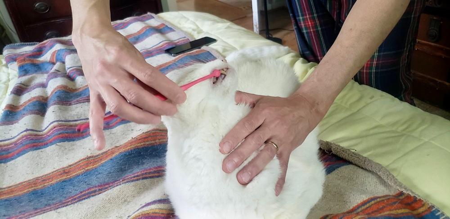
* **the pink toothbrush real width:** 0.4 inches.
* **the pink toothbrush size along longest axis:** 7.1 inches.
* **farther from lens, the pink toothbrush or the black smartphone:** The black smartphone.
